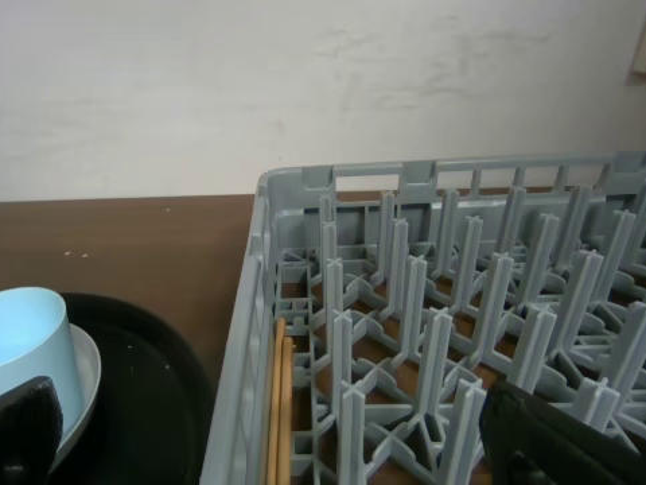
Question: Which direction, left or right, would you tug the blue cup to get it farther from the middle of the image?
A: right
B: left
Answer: B

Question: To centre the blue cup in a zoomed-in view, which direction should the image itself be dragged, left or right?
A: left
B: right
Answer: B

